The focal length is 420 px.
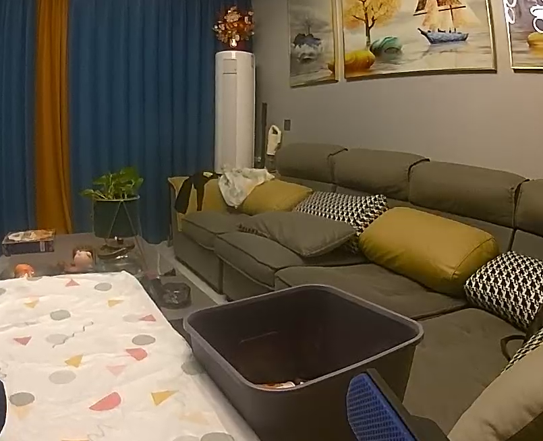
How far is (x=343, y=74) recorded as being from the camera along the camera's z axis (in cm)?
281.2

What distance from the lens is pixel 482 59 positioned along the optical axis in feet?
6.134

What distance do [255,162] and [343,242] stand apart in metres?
1.880

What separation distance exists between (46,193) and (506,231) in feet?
10.461

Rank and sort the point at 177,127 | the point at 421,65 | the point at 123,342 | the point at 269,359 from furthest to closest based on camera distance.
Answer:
the point at 177,127, the point at 421,65, the point at 269,359, the point at 123,342

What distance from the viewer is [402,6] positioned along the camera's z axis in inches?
88.96

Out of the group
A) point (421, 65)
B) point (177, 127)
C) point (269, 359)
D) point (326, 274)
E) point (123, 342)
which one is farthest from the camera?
point (177, 127)

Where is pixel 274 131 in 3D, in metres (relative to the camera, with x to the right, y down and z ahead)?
(0.047, -0.779, 3.616)

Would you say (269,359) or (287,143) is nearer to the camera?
(269,359)

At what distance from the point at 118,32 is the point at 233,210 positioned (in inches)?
73.16

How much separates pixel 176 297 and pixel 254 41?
317.5 cm

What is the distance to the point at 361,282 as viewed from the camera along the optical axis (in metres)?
1.691

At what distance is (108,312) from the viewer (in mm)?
602

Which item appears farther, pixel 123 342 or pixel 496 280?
pixel 496 280

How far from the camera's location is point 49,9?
280.2 cm

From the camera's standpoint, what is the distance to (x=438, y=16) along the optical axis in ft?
6.732

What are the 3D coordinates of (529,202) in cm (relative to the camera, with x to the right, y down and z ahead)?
(111.8, -10.4, 153.7)

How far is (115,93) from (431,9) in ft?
8.280

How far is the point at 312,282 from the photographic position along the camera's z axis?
65.31 inches

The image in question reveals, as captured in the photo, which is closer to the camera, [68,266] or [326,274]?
[68,266]

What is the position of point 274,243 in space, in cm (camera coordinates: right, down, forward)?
(1.4, 11.4, 212.9)

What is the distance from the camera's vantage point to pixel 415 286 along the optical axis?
5.516 ft

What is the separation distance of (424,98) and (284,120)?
58.33 inches
